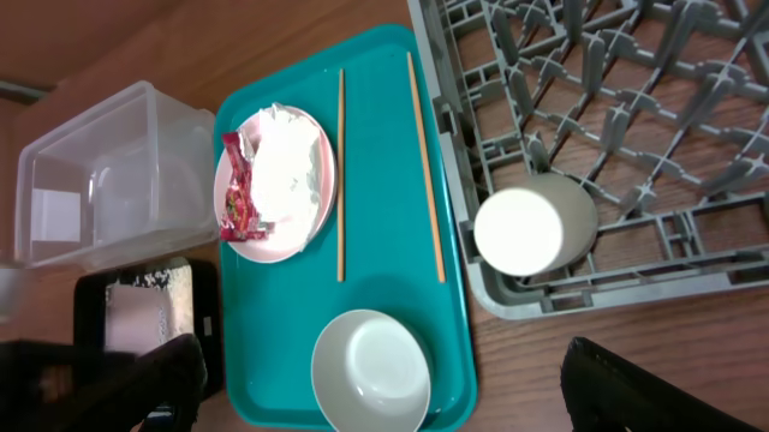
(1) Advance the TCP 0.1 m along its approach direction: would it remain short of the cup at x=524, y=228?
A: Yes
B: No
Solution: A: Yes
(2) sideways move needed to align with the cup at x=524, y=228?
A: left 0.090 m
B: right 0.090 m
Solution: B: right 0.090 m
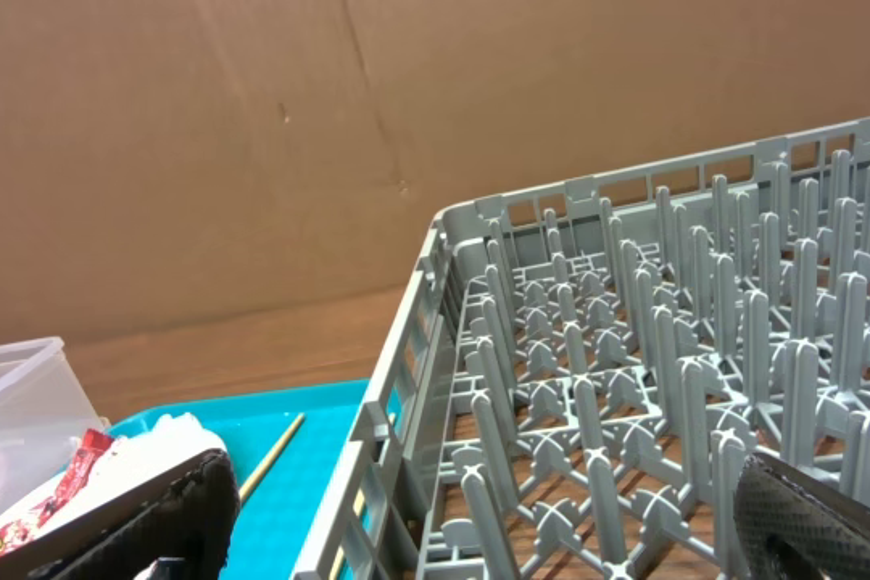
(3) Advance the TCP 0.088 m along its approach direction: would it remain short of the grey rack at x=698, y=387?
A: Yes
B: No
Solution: A: Yes
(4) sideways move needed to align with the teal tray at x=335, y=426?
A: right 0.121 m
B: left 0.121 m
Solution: B: left 0.121 m
